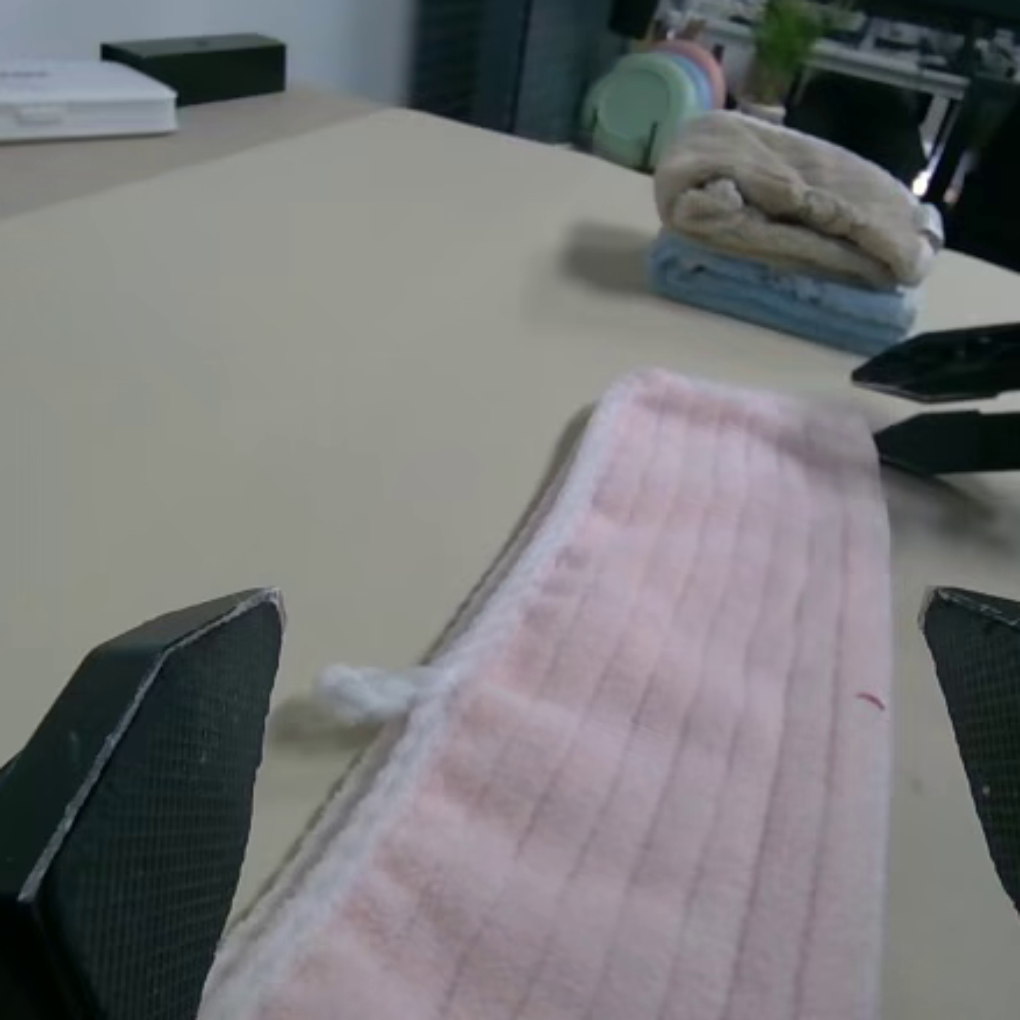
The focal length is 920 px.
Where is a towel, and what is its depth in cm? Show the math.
Location: (758, 189)
Edge pixels: (664, 159), (937, 250)
Size in pixels = sqrt((937 - 664)^2 + (250 - 159)^2) = 288 px
Real size ≈ 15.7 cm
Depth = focal length * real size / size in pixels = 920 * 15.7 / 288 = 50.2 cm
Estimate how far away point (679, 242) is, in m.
0.51
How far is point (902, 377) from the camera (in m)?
0.35
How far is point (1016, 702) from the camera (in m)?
0.08
